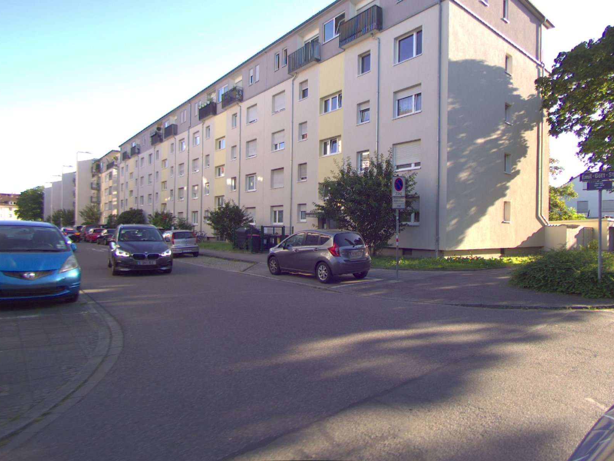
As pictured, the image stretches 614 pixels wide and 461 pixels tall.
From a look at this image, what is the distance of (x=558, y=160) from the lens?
38556 mm

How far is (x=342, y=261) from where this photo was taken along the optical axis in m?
10.7

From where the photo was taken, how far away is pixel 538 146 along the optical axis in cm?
2426

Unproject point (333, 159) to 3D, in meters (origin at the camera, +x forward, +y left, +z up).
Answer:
(23.83, -1.66, 4.31)

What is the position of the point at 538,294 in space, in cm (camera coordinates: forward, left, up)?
(903, -550, -147)

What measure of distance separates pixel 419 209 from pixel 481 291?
1009cm

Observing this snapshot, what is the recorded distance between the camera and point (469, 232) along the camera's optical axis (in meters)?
19.0

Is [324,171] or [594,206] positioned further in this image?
[594,206]

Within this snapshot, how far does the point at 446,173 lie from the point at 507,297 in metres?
10.1

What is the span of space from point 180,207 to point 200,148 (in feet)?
25.5

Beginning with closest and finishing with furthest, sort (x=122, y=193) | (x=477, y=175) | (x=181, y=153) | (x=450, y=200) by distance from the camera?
(x=450, y=200)
(x=477, y=175)
(x=181, y=153)
(x=122, y=193)

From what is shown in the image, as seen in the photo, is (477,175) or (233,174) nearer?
(477,175)

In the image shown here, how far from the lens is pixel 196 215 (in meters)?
41.2

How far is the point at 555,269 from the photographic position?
9805mm

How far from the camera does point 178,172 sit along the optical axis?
147 feet

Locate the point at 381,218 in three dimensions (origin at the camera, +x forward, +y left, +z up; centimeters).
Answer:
(1679, -329, 52)

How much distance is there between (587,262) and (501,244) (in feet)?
39.0

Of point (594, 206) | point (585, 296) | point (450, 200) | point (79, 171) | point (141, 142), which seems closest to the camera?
point (585, 296)

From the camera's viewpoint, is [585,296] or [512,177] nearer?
[585,296]

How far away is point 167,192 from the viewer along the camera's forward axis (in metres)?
47.7

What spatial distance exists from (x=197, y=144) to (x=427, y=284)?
34782mm

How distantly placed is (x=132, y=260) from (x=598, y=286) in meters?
12.6

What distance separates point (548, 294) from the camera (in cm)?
913
